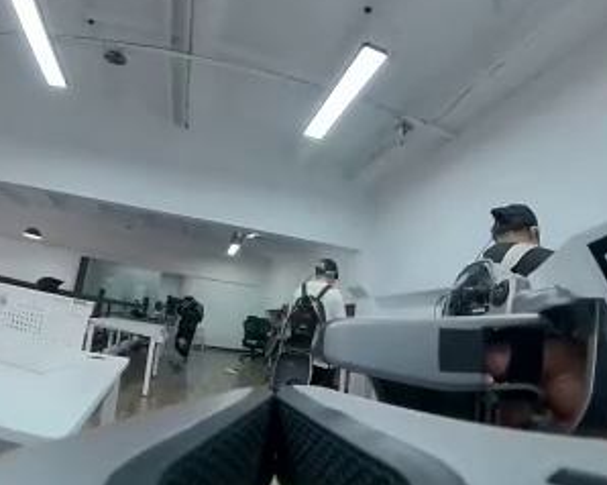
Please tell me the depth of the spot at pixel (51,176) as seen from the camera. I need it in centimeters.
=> roughly 305.0 cm
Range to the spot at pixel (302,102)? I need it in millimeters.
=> roughly 3268 mm
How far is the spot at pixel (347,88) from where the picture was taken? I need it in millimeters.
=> roughly 2292 mm
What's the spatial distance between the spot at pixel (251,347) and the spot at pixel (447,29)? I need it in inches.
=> roughly 228.1 in
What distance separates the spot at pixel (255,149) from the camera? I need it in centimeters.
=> roughly 405.2 cm
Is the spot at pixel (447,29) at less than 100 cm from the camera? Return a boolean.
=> false
